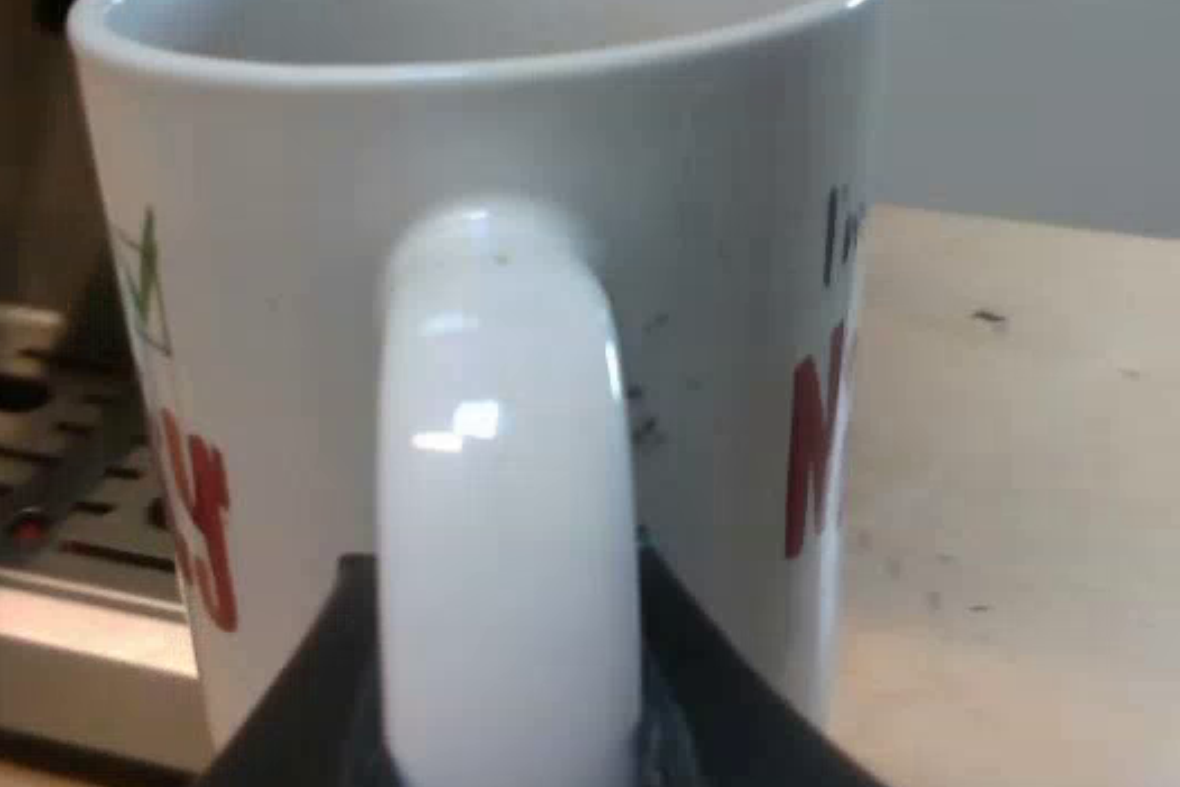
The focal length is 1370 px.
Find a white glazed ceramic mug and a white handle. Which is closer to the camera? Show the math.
White glazed ceramic mug: at (535, 153), depth ≈ 11.3 cm
White handle: at (503, 454), depth ≈ 8.8 cm
Depths: 8.8 < 11.3
Closer: white handle
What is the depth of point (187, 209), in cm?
12.2
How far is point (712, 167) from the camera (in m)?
0.120
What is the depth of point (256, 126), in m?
0.113
